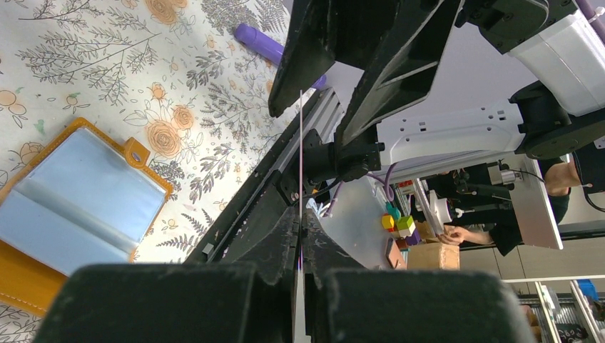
depth of the spot at [586, 111]
Answer: 14.1 inches.
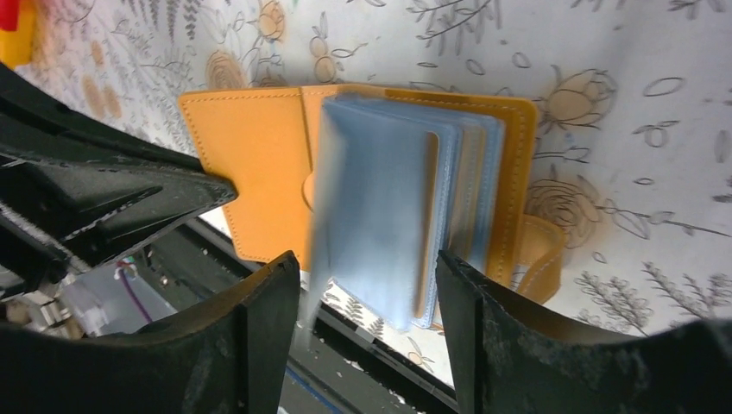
depth of the spot at [391, 194]
Answer: 5.1 inches.
